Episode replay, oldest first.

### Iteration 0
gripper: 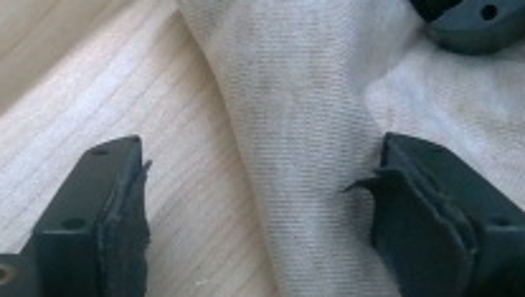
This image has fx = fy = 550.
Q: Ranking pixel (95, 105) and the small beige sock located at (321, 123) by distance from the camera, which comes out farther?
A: pixel (95, 105)

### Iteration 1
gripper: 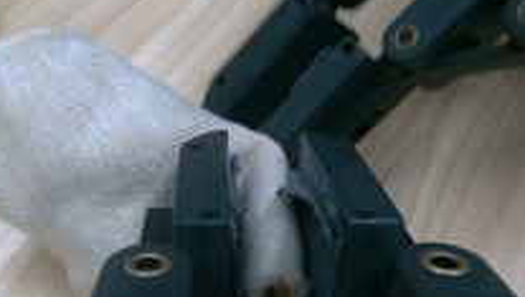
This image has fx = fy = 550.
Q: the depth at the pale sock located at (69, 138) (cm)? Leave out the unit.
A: 9.3
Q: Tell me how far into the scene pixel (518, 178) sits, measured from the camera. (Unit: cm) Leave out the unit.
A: 15.8
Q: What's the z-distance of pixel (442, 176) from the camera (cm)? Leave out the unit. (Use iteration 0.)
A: 7.8
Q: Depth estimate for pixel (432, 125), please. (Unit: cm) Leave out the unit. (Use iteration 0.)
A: 10.8
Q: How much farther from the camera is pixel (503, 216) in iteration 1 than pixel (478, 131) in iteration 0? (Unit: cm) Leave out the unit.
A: 3.9
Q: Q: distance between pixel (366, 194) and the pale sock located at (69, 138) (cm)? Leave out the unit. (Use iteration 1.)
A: 5.0
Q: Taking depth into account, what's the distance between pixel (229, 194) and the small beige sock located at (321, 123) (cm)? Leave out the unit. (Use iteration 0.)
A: 3.0
